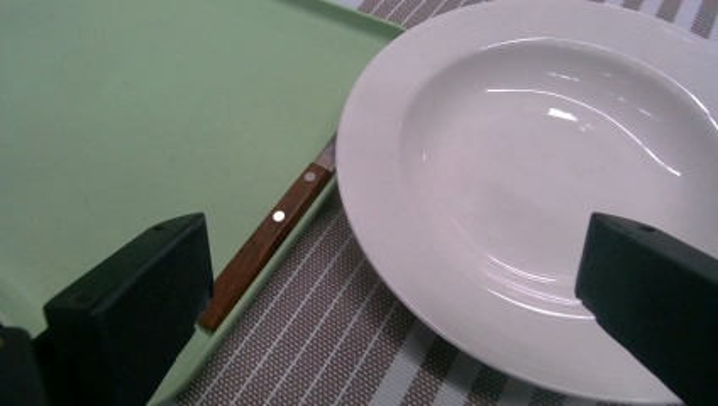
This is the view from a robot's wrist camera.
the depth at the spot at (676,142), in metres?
0.189 metres

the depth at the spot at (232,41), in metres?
0.271 metres

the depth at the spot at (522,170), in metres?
0.197 metres

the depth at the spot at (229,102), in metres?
0.244 metres

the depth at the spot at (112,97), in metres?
0.253 metres

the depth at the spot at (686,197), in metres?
0.179 metres

